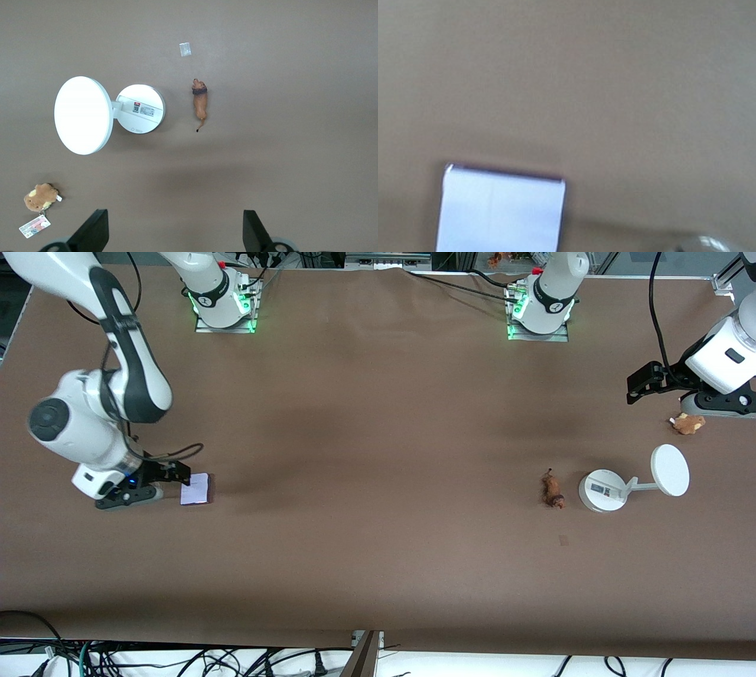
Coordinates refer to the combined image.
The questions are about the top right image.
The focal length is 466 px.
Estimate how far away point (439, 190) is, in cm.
30.0
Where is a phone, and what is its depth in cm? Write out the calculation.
Location: (498, 238)
Edges: (437, 232), (557, 248)
Apparent span = √((557 - 437)² + (248 - 232)²) = 121 px
Physical span ≈ 7.5 cm
Depth = focal length × physical span / apparent span = 466 × 7.5 / 121 = 28.9 cm
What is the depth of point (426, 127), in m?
0.296
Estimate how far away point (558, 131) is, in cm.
29.5
